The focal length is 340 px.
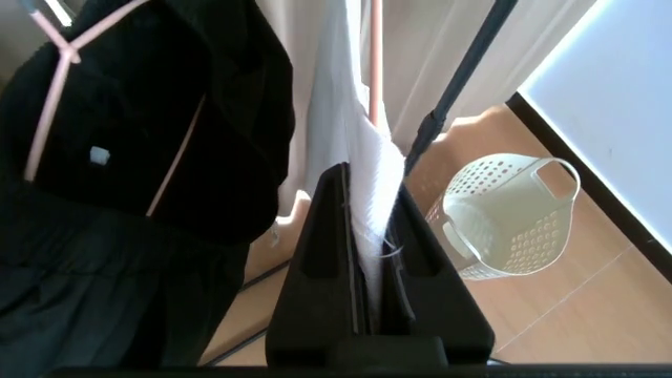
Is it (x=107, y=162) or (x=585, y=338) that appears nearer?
(x=107, y=162)

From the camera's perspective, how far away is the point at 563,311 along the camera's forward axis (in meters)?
1.221

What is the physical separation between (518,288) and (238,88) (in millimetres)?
1299

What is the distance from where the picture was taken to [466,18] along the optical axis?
2.409ft

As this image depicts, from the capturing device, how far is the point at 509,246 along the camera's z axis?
1244 millimetres

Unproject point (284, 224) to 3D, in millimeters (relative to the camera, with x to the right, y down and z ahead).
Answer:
(-182, 135, 1267)

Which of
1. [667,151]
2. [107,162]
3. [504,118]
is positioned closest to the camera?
[107,162]

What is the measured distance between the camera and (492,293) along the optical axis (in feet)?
4.076

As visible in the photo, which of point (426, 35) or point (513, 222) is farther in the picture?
point (513, 222)

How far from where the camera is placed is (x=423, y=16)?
65.7cm

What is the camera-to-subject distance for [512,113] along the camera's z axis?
1536mm

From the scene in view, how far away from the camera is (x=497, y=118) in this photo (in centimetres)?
151.6

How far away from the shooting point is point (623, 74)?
1.112 meters

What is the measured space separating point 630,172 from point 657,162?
3.87 inches

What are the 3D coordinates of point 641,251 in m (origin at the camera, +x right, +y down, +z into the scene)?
(1.220, 0.254, 1.335)

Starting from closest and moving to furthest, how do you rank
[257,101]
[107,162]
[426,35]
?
[107,162] → [257,101] → [426,35]

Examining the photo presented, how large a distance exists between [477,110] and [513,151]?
241 millimetres

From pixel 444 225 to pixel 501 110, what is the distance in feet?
2.697

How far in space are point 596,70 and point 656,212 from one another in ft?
1.884

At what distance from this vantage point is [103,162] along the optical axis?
24.2 cm

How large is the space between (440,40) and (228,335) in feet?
3.488

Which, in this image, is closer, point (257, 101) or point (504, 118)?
point (257, 101)

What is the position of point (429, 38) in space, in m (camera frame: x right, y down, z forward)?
(0.209, -0.322, 0.733)
